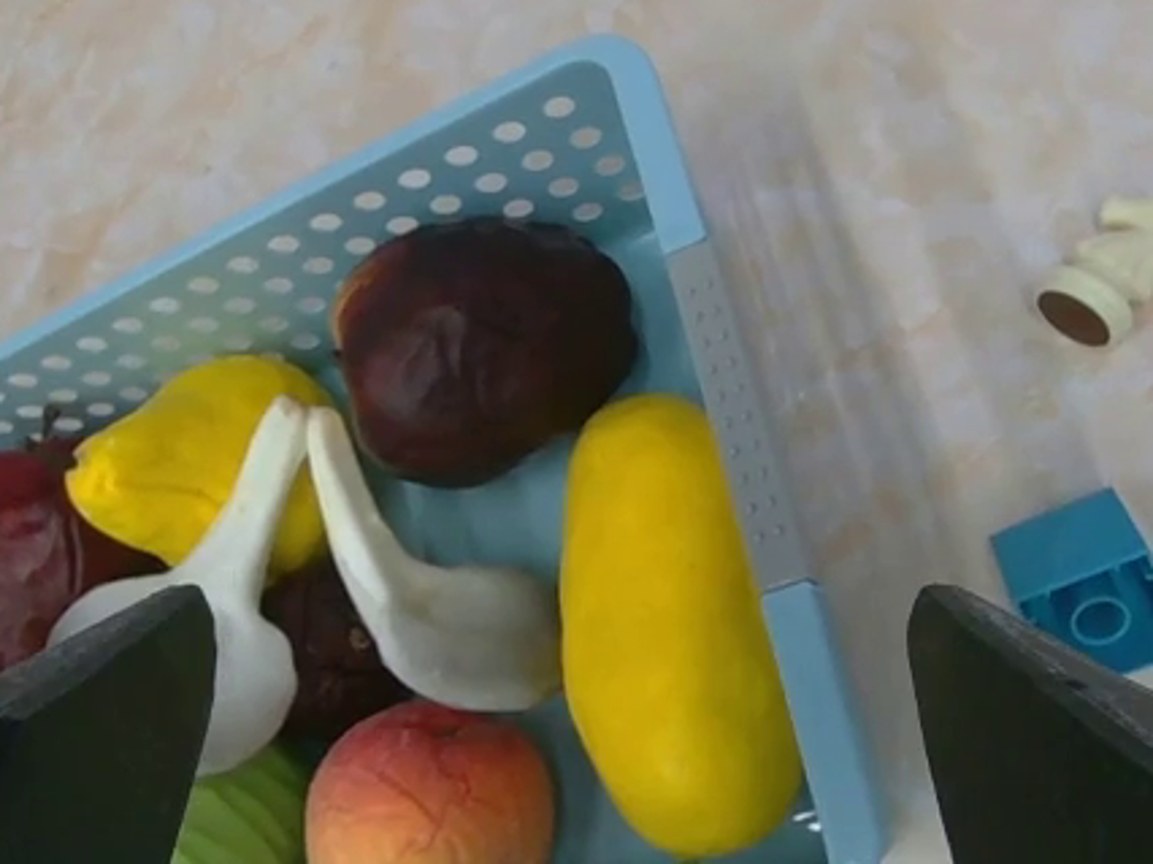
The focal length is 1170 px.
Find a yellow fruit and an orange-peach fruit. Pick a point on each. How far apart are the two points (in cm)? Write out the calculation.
Yellow fruit: pixel (672, 678), depth ≈ 26.6 cm
Orange-peach fruit: pixel (426, 808), depth ≈ 28.4 cm
Difference in the image plane ≈ 6.9 cm
Depth difference = 28.4 - 26.6 = 1.8 cm
Total distance = sqrt(difference in the image plane^2 + depth difference^2) = sqrt(6.9^2 + 1.8^2) = 7.1 cm
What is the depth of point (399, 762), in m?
0.292
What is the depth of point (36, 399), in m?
0.377
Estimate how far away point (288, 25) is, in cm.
45.3
